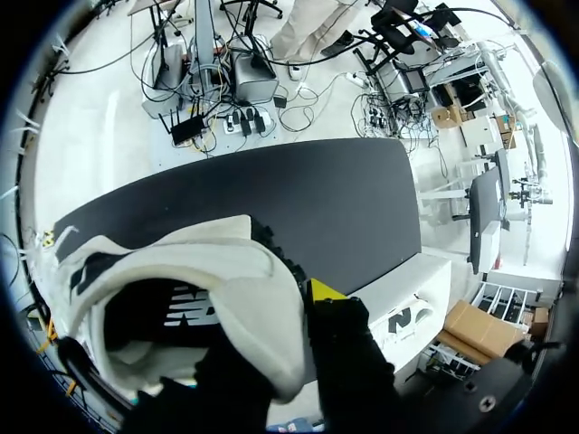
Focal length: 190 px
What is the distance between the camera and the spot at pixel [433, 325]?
44.0 centimeters.
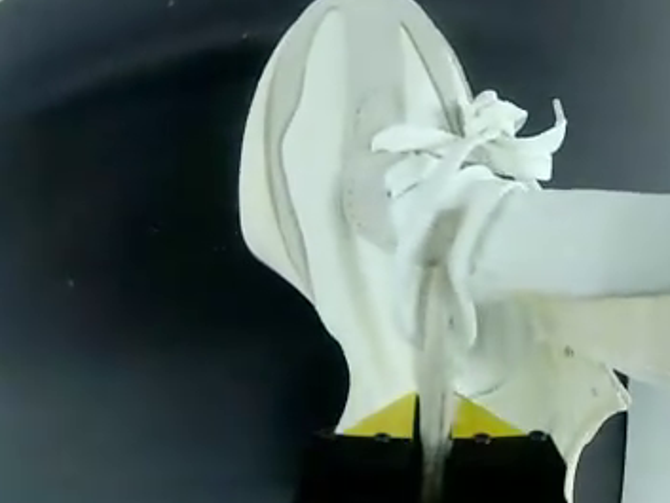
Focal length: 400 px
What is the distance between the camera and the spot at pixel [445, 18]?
21.7 centimeters.
